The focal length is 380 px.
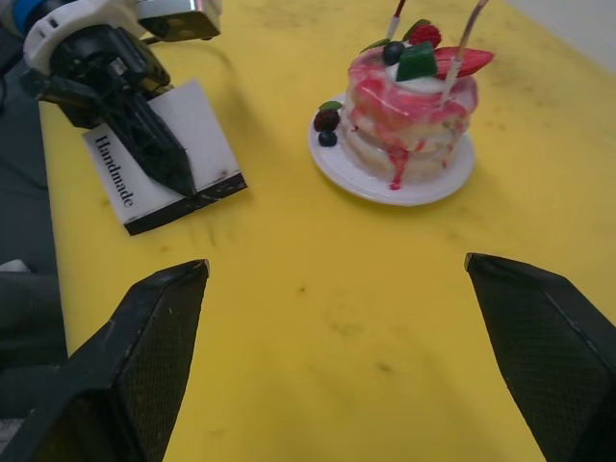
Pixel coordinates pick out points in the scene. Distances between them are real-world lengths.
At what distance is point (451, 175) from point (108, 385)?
0.248 m

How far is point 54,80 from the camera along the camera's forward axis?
0.209m

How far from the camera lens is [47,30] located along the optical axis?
0.207 meters

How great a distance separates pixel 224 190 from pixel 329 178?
0.252 ft

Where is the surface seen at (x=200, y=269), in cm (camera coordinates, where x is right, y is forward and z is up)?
(-2.9, 9.9, -1.1)

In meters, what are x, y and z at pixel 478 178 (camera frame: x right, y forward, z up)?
(0.128, 0.281, 0.038)

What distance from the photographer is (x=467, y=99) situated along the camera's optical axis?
22.2cm

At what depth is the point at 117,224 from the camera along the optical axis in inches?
9.77

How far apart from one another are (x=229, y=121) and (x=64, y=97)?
0.119 m

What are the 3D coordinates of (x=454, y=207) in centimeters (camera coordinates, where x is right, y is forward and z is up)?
(10.4, 26.6, 1.5)

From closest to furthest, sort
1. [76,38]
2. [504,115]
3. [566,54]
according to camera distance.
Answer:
[76,38]
[504,115]
[566,54]

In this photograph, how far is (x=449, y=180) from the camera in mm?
258

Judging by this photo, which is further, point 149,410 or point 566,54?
point 566,54

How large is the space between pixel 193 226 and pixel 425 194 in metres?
0.156

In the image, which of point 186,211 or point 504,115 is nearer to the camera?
point 186,211

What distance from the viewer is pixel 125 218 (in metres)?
0.240

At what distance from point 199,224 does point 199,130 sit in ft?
0.204

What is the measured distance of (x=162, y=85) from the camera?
254 millimetres

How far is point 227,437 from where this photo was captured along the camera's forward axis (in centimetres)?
18.4

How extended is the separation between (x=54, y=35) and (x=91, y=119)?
0.051 m

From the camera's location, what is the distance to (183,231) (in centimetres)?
24.7

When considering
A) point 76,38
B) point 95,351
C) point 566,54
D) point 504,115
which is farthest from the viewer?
point 566,54

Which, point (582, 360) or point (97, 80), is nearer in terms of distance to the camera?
point (582, 360)
